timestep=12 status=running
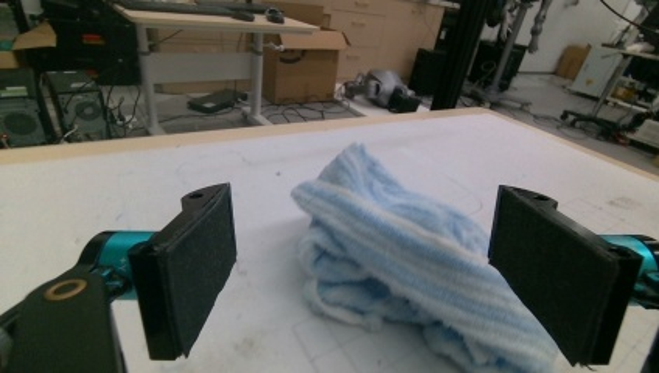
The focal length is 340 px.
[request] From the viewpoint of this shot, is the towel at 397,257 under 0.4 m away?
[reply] yes
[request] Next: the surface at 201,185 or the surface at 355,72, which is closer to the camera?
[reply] The surface at 201,185 is in front.
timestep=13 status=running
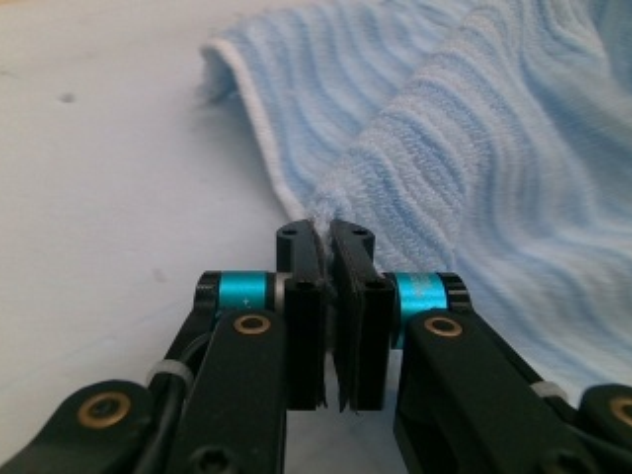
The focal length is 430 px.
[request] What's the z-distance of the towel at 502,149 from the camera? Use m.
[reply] 0.18 m.
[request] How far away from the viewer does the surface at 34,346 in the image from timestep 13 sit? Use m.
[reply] That's 0.12 m.
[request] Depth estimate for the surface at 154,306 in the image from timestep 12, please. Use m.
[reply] 0.06 m from the camera.
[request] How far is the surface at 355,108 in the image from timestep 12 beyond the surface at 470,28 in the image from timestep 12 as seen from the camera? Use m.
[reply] About 1.09 m.
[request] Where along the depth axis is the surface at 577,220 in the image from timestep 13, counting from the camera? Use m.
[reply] Estimated at 0.18 m.
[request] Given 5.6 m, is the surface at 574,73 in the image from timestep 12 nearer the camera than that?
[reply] yes
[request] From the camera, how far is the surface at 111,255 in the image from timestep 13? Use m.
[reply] That's 0.14 m.
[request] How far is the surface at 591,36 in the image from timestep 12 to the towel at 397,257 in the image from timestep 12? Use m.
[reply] The distance is about 5.44 m.
